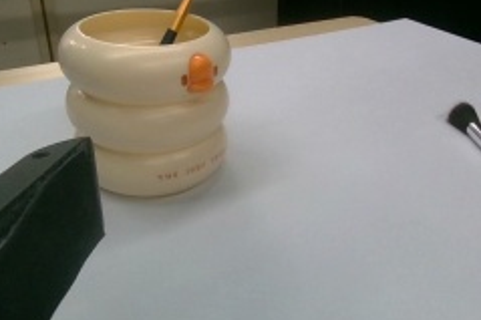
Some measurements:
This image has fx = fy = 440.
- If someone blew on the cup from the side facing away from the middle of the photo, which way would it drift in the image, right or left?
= right
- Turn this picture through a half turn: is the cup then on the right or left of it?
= right
